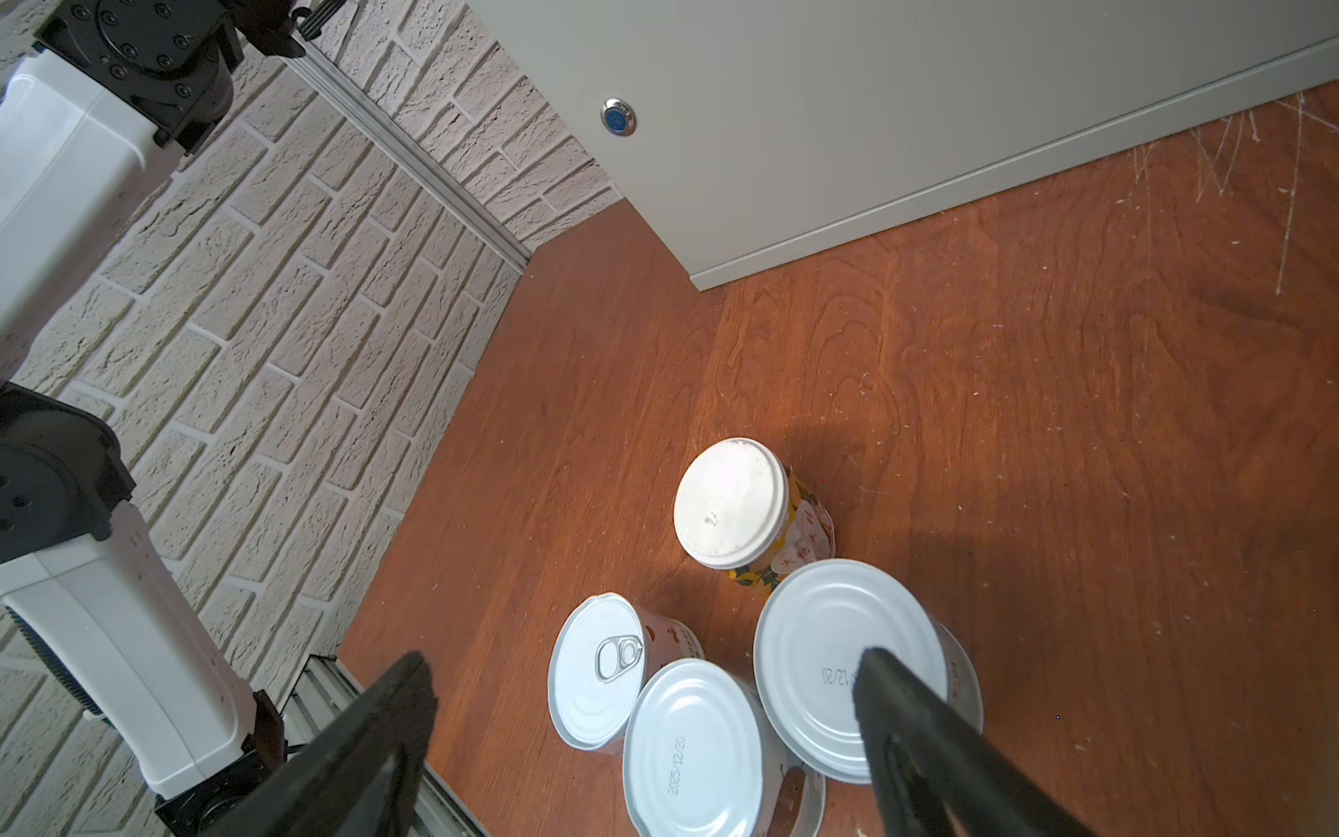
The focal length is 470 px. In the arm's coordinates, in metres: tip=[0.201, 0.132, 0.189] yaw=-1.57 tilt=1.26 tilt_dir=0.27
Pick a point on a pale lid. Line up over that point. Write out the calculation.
Pale lid: pixel (694, 734)
Spot straight below the gripper: (910, 753)
Error right in the picture ≈ -0.073 m
Error up in the picture ≈ 0.008 m
Picture right, in the arm's axes = (cos(yaw), sin(yaw)) = (cos(-1.57), sin(-1.57)) = (0.001, -1.000)
Picture up, in the arm's axes = (-sin(yaw), cos(yaw)) = (1.000, 0.001)
Move = error right × picture right + error up × picture up = -0.073 × (0.001, -1.000) + 0.008 × (1.000, 0.001) = (0.008, 0.073) m
New position = tip + move = (0.201, 0.132) + (0.008, 0.073) = (0.209, 0.205) m
Distance to move = √(0.008² + 0.073²) = 0.073 m
Lined up to begin with (within 0.02 m)? 0.073 ≥ 0.02, so no
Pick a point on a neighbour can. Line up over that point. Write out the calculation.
Neighbour can: pixel (750, 521)
Spot straight below the gripper: (910, 753)
Error right in the picture ≈ -0.024 m
Error up in the picture ≈ 0.085 m
Picture right, in the arm's axes = (cos(yaw), sin(yaw)) = (cos(-1.57), sin(-1.57)) = (0.001, -1.000)
Picture up, in the arm's axes = (-sin(yaw), cos(yaw)) = (1.000, 0.001)
Move = error right × picture right + error up × picture up = -0.024 × (0.001, -1.000) + 0.085 × (1.000, 0.001) = (0.085, 0.024) m
New position = tip + move = (0.201, 0.132) + (0.085, 0.024) = (0.286, 0.156) m
Distance to move = √(0.085² + 0.024²) = 0.088 m
Lined up to begin with (within 0.02 m)? 0.088 ≥ 0.02, so no
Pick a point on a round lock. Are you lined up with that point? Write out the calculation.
Round lock: pixel (616, 114)
Spot straight below the gripper: (910, 753)
Error right in the picture ≈ -0.028 m
Error up in the picture ≈ 0.345 m
Picture right, in the arm's axes = (cos(yaw), sin(yaw)) = (cos(-1.57), sin(-1.57)) = (0.001, -1.000)
Picture up, in the arm's axes = (-sin(yaw), cos(yaw)) = (1.000, 0.001)
Move = error right × picture right + error up × picture up = -0.028 × (0.001, -1.000) + 0.345 × (1.000, 0.001) = (0.345, 0.028) m
New position = tip + move = (0.201, 0.132) + (0.345, 0.028) = (0.546, 0.160) m
Distance to move = √(0.345² + 0.028²) = 0.346 m
Lined up (within 0.02 m)? 0.346 ≥ 0.02, so no
